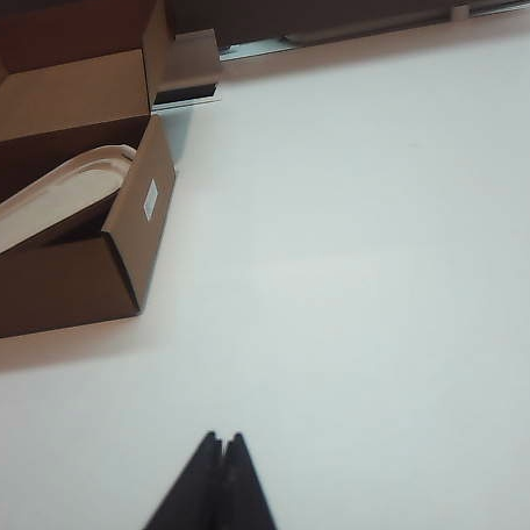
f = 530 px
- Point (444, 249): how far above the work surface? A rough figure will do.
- approx. 0 cm
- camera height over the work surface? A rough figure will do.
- approx. 21 cm
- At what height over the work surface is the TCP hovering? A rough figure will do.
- approx. 13 cm
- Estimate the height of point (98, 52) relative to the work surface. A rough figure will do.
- approx. 8 cm
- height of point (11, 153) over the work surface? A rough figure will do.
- approx. 5 cm
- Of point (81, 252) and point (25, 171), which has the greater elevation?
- point (81, 252)
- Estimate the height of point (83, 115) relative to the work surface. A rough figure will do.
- approx. 6 cm
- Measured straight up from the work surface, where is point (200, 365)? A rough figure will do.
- approx. 0 cm
